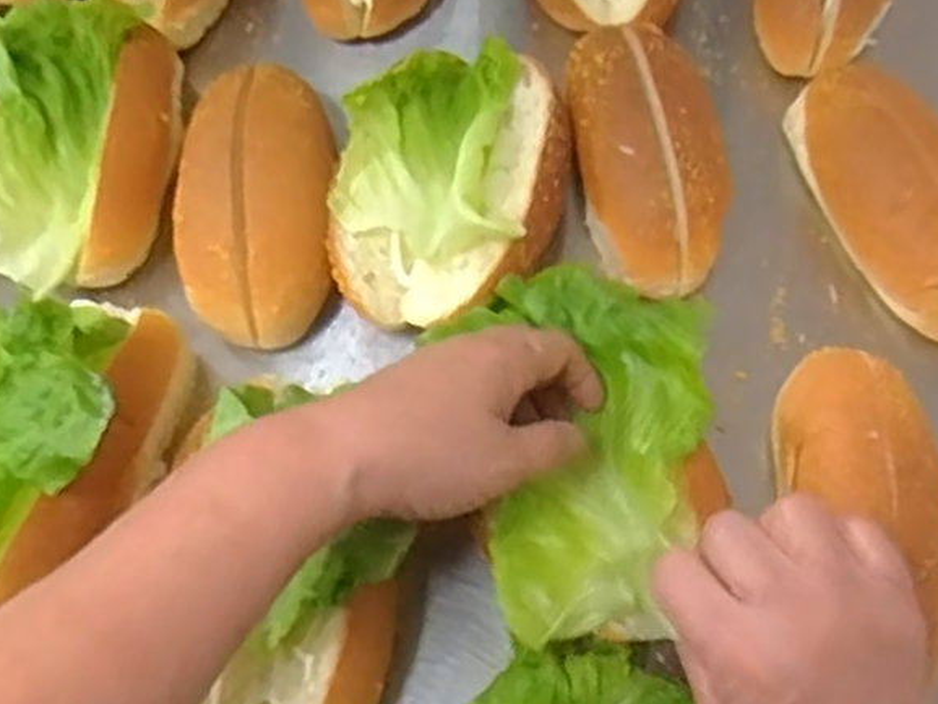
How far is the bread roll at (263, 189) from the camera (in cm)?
49.9
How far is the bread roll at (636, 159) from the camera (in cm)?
52.6
